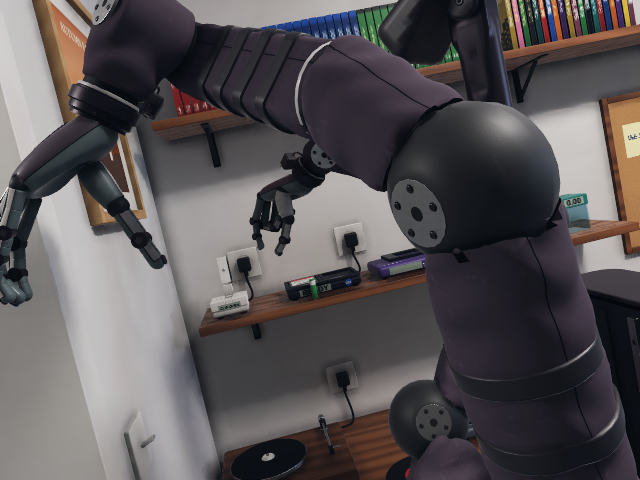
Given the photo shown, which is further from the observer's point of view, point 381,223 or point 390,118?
point 381,223

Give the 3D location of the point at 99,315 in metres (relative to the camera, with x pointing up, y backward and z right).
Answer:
(-0.114, -0.813, -0.332)

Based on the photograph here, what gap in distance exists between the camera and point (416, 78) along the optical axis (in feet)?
1.098

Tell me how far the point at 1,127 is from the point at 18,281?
207mm

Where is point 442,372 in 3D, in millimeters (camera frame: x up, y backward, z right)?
(-192, -781, 177)

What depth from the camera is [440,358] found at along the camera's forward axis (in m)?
0.824

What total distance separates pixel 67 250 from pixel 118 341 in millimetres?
202

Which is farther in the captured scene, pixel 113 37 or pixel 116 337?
pixel 116 337

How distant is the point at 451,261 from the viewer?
0.303m

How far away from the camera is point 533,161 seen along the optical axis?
0.285 m

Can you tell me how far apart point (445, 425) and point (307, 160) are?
49.7cm

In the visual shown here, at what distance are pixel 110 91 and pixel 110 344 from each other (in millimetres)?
470

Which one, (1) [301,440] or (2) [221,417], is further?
(2) [221,417]

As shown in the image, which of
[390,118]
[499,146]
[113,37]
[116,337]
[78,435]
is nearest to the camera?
[499,146]

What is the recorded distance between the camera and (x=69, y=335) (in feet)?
2.135

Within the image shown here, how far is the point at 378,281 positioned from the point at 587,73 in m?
0.924

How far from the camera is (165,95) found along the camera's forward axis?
58.01 inches

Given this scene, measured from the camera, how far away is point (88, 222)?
0.864m

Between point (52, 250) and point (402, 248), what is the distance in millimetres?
1086

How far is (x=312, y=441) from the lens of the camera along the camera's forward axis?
1373 millimetres

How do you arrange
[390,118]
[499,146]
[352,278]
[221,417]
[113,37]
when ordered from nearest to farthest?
[499,146] < [390,118] < [113,37] < [352,278] < [221,417]

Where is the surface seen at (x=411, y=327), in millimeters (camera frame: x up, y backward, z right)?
(-260, -1603, 272)

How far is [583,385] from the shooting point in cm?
30.9
